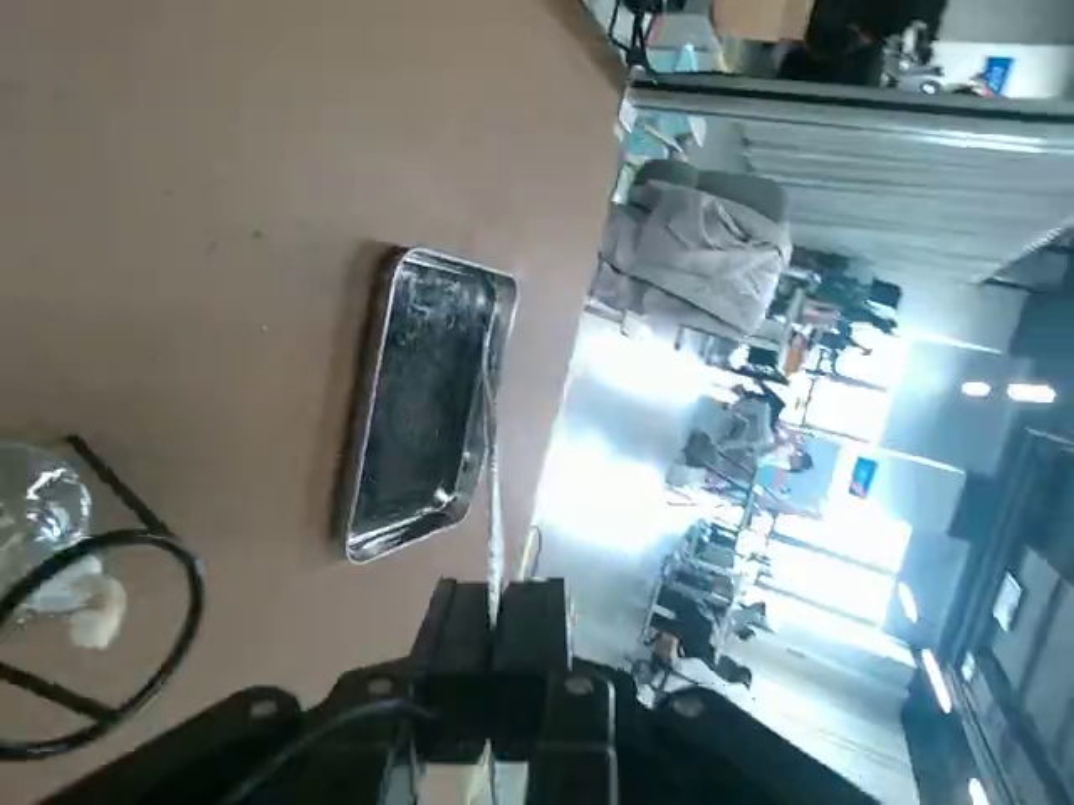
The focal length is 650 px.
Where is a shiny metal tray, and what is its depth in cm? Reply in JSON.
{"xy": [442, 317], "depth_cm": 58.8}
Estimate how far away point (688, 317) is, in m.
1.729
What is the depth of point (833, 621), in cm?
621.4
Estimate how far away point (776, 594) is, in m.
6.388
